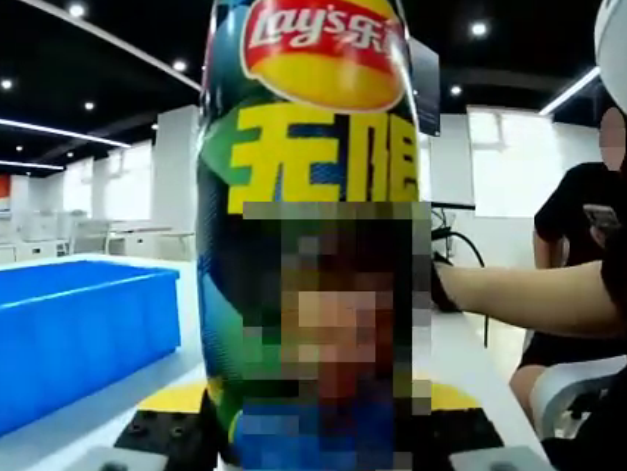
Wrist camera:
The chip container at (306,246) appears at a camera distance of 6.0 cm.
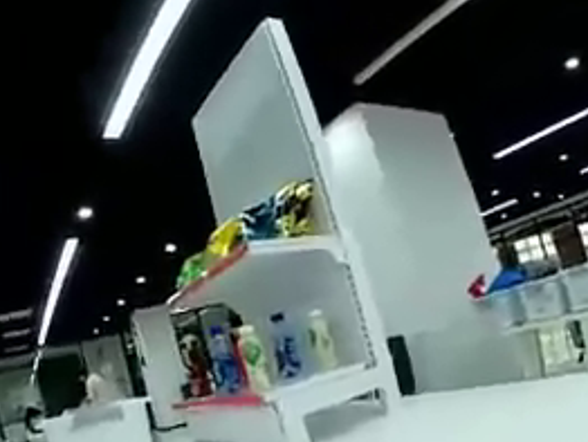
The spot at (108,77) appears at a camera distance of 279.8 cm.
